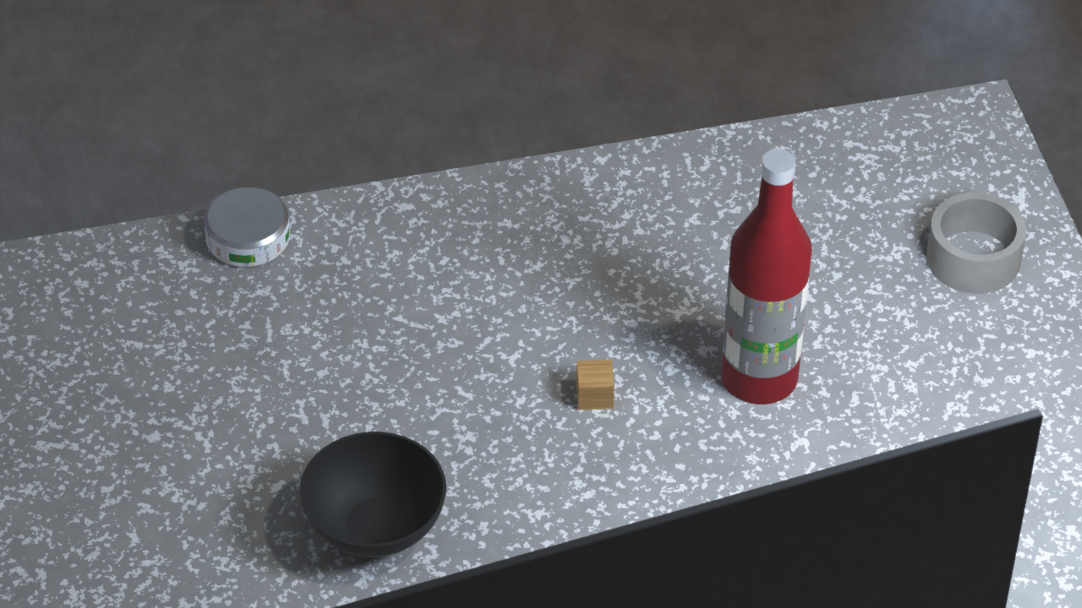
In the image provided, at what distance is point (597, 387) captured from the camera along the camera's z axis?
10.274 feet

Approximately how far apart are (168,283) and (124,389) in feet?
0.469

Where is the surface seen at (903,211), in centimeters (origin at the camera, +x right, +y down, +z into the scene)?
(37.1, -9.5, 333.5)

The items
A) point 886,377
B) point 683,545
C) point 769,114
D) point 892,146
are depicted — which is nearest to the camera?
point 683,545

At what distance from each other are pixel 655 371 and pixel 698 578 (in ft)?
2.154

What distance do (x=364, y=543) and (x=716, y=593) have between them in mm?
557

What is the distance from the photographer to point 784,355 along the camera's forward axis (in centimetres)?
311.4

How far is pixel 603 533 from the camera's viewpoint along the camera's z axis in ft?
8.109

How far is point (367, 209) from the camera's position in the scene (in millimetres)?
3331

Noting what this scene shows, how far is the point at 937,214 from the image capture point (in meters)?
3.267

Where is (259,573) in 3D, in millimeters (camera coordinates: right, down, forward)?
(-261, 250, 3022)

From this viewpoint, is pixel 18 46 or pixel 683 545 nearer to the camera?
pixel 683 545

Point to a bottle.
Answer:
(767, 291)

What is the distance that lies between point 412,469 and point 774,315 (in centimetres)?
37.1

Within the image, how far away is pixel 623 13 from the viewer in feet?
15.223

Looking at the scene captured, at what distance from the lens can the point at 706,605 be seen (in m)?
2.582

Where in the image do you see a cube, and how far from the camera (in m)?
[595,384], 3.133 m

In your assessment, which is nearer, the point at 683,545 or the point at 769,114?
the point at 683,545

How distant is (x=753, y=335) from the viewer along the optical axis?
3.090 metres
